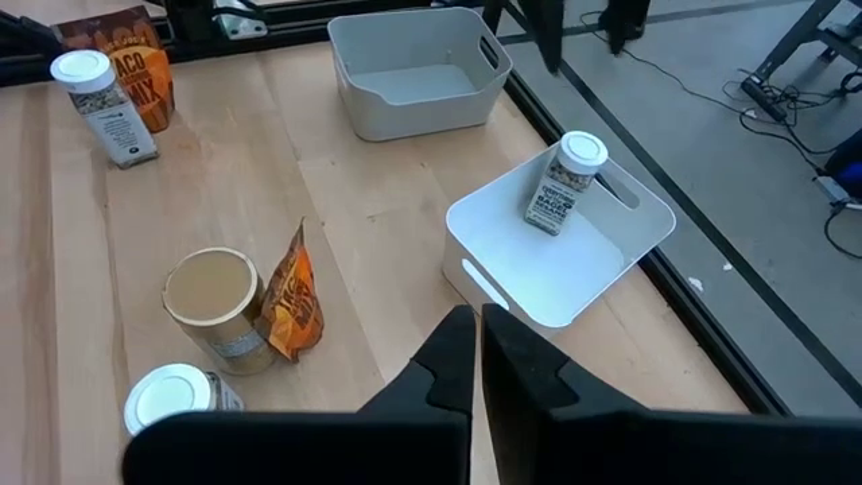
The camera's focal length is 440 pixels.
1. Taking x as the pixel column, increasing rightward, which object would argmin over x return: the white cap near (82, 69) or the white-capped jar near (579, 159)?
the white cap
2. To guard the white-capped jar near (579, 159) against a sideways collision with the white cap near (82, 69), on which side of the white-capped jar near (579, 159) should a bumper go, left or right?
left
